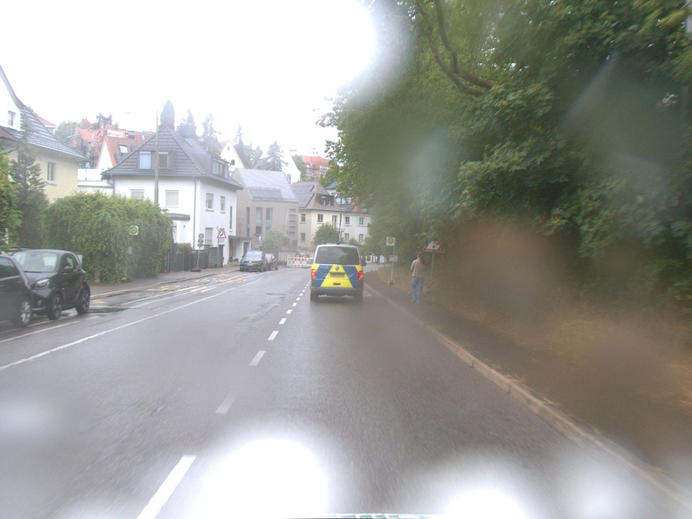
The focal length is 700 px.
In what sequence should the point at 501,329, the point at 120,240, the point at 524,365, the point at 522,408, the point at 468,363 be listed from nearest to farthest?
the point at 522,408 < the point at 524,365 < the point at 468,363 < the point at 501,329 < the point at 120,240

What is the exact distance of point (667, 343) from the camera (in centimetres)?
1093

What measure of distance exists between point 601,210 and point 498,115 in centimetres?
330

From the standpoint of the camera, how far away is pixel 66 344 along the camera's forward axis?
469 inches

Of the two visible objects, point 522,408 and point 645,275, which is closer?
point 522,408

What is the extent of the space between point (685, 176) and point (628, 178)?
1.95 m

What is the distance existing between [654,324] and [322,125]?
2425cm

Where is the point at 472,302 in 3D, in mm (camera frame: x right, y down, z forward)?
(3425, 1121, 19037)

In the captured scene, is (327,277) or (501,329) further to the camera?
(327,277)

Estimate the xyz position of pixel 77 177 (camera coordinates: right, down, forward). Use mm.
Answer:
(-19230, -5600, 49702)

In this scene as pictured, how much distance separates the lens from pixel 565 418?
6414 mm

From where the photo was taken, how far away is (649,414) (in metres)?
6.59

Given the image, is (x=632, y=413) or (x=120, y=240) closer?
(x=632, y=413)

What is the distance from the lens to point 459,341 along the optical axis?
40.2 ft

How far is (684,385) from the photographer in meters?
7.61

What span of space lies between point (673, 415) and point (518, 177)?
7.82m

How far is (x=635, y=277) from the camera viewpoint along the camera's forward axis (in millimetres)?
11550

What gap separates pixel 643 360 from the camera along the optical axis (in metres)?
8.66

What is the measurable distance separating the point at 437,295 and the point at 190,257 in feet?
98.2

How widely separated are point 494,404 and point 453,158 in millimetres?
11997

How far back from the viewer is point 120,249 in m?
31.0

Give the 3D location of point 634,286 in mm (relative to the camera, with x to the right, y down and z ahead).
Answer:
(4566, 406, 11121)

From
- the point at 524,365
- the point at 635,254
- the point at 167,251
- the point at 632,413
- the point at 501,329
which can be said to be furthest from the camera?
the point at 167,251
